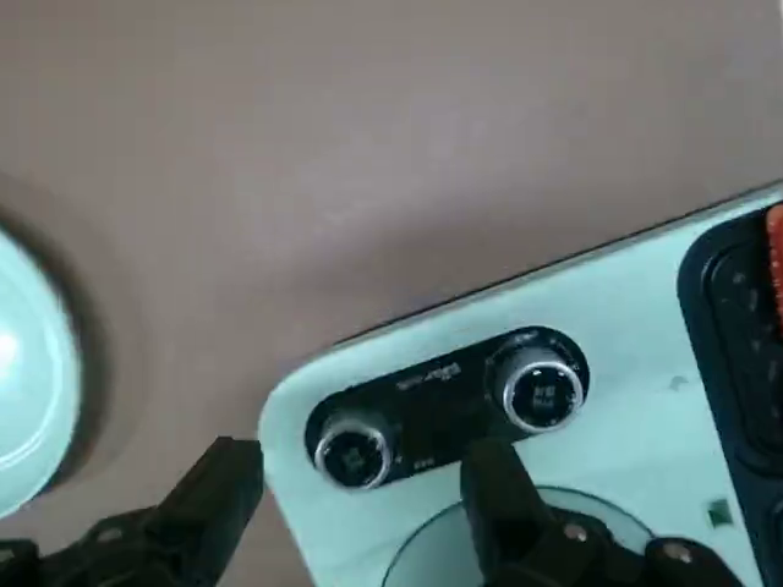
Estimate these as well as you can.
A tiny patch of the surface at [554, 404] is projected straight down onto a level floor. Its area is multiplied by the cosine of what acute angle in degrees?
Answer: 1
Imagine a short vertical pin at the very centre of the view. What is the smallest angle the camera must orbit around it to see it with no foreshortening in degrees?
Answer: 81
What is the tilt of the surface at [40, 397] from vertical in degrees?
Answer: 87
